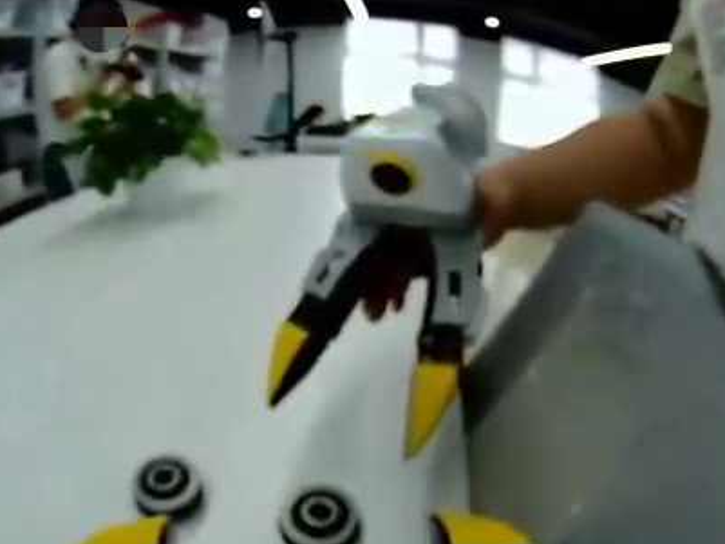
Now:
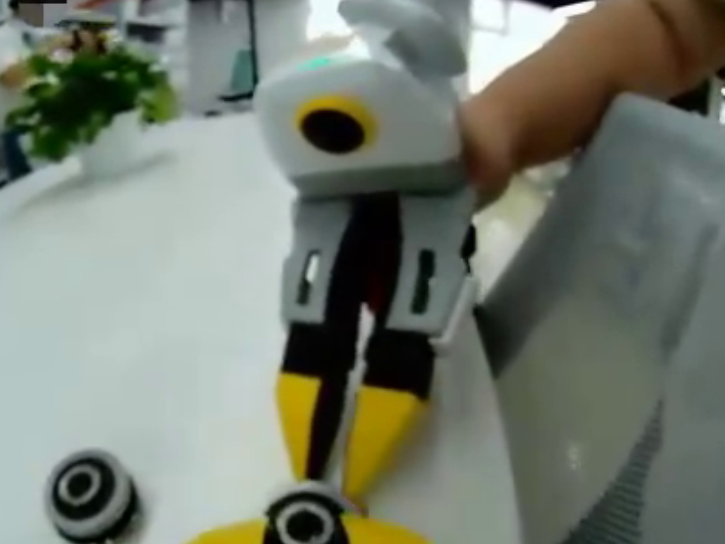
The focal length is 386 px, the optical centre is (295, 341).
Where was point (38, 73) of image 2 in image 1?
[92, 107]
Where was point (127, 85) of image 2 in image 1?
[176, 132]
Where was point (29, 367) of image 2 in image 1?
[102, 387]
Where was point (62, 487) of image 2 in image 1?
[150, 477]
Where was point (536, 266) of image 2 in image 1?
[510, 339]
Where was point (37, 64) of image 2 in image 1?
[92, 98]
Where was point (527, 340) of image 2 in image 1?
[499, 397]
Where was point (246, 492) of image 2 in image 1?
[280, 490]
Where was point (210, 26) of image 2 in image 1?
[249, 62]
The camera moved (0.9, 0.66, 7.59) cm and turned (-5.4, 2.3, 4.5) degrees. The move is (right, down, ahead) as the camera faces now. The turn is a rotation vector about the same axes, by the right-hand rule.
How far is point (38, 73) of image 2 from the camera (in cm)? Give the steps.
Same point in image 1: (92, 107)
Lens distortion: too large to triangulate
Depth by eye ≈ 49.4 cm
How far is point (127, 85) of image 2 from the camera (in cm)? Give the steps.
Same point in image 1: (176, 132)
Lens distortion: too large to triangulate
Depth by eye ≈ 53.2 cm
